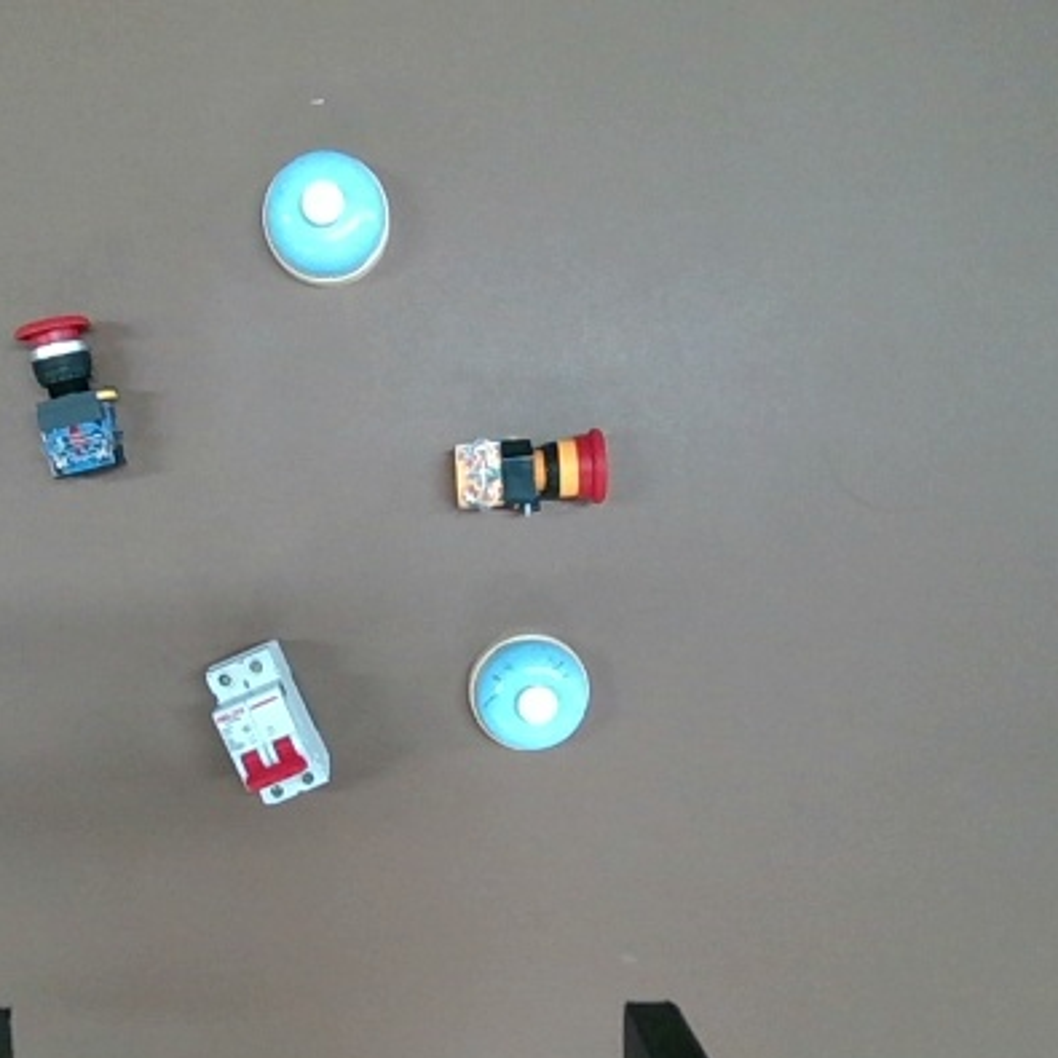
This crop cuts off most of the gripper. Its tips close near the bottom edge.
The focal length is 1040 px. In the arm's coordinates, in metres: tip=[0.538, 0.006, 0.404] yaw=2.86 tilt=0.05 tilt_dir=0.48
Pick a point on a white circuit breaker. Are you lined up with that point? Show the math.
White circuit breaker: at (277, 748)
Going straight down, the gripper lands at: (384, 645)
Error right in the image ≈ -0.052 m
Error up in the image ≈ -0.041 m
Image right, in the arm's axes = (cos(yaw), sin(yaw)) = (cos(2.86), sin(2.86)) = (-0.961, 0.278)
Image up, in the arm's axes = (-sin(yaw), cos(yaw)) = (-0.278, -0.961)
Move = error right × image right + error up × image up = -0.052 × (-0.961, 0.278) + (-0.041) × (-0.278, -0.961) = (0.061, 0.025) m
Goal = tip + move = (0.538, 0.006) + (0.061, 0.025) = (0.599, 0.031) m
Length of the move = √(0.061² + 0.025²) = 0.066 m
Lined up (within 0.02 m)? 0.066 ≥ 0.02, so no
